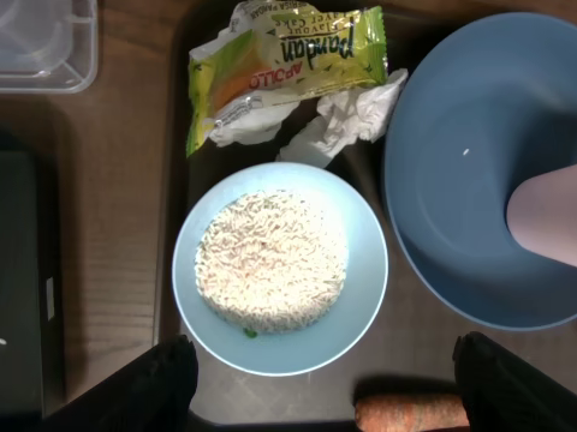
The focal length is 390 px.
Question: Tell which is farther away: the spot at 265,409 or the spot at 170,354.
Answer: the spot at 265,409

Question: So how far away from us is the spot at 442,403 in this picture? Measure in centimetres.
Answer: around 26.6 cm

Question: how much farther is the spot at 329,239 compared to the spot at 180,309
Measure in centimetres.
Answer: around 4.7 cm

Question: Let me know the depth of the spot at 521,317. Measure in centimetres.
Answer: around 24.3 cm

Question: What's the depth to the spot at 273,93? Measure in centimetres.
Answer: around 21.4 cm

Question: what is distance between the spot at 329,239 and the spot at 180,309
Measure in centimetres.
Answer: around 10.2 cm

